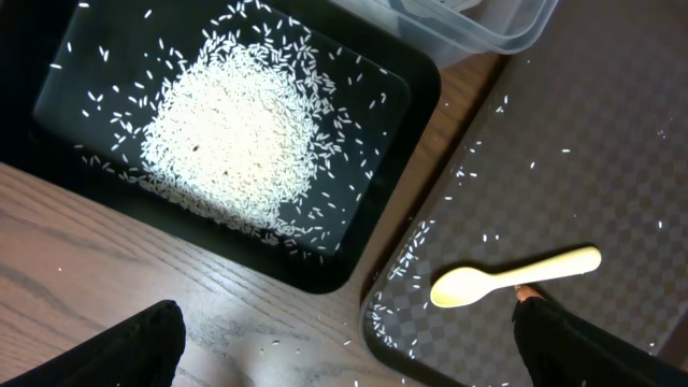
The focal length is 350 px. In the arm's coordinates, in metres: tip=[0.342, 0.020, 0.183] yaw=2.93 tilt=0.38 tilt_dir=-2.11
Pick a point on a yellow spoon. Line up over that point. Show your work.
Yellow spoon: pixel (462, 286)
Going straight down, the gripper lands at: (315, 213)
Gap right in the image ≈ 0.125 m
Gap up in the image ≈ -0.064 m
Image right, in the arm's axes = (cos(yaw), sin(yaw)) = (cos(2.93), sin(2.93)) = (-0.978, 0.210)
Image up, in the arm's axes = (-sin(yaw), cos(yaw)) = (-0.210, -0.978)
Move = gap right × image right + gap up × image up = 0.125 × (-0.978, 0.210) + (-0.064) × (-0.210, -0.978) = (-0.109, 0.089) m
Goal = tip + move = (0.342, 0.020) + (-0.109, 0.089) = (0.233, 0.109) m
Distance to move = √((-0.109)² + 0.089²) = 0.141 m
Lined up before the move (within 0.02 m)? 0.141 ≥ 0.02, so no
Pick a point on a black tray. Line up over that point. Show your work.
Black tray: pixel (37, 149)
Going straight down, the gripper lands at: (315, 213)
Gap right in the image ≈ -0.201 m
Gap up in the image ≈ 0.048 m
Image right, in the arm's axes = (cos(yaw), sin(yaw)) = (cos(2.93), sin(2.93)) = (-0.978, 0.210)
Image up, in the arm's axes = (-sin(yaw), cos(yaw)) = (-0.210, -0.978)
Move = gap right × image right + gap up × image up = -0.201 × (-0.978, 0.210) + 0.048 × (-0.210, -0.978) = (0.186, -0.089) m
Goal = tip + move = (0.342, 0.020) + (0.186, -0.089) = (0.528, -0.069) m
Distance to move = √(0.186² + (-0.089)²) = 0.206 m
Lined up before the move (within 0.02 m)? 0.206 ≥ 0.02, so no
